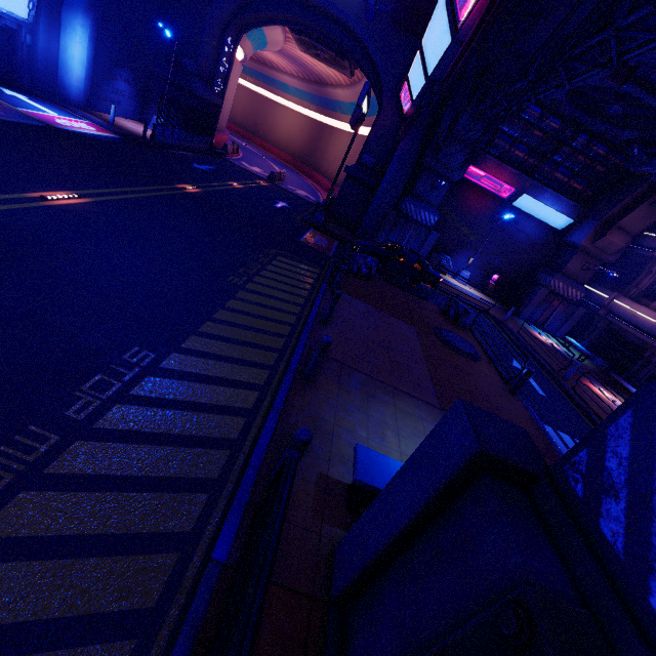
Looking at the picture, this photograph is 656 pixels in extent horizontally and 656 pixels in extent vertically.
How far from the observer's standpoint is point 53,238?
752 centimetres

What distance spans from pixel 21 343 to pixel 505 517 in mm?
6433

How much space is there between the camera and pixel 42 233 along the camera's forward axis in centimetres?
749

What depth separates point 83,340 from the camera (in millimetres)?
5438

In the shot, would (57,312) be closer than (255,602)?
No

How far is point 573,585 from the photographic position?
6.40 feet

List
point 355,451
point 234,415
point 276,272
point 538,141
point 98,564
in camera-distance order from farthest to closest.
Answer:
point 538,141, point 276,272, point 234,415, point 355,451, point 98,564

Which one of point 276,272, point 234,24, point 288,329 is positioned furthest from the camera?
point 234,24

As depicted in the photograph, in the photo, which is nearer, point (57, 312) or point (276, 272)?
point (57, 312)

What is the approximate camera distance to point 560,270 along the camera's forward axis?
24922 millimetres

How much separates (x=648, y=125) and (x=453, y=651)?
24228 mm

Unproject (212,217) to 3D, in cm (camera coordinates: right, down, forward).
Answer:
(-486, -464, 1382)

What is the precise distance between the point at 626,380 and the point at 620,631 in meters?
25.5

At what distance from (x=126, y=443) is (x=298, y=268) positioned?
32.4 ft

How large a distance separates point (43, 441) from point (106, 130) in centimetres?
2122

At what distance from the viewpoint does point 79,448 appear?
4031mm

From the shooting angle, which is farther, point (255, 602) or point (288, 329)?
point (288, 329)

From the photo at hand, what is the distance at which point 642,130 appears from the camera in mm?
16656

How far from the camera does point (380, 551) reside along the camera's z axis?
3094 mm

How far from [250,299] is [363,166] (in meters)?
19.9

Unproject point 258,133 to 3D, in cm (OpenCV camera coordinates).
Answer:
(-1238, -3475, 5869)

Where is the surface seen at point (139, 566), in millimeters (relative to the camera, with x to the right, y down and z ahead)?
(-1921, 2434, 3350)

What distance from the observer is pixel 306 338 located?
27.4 ft
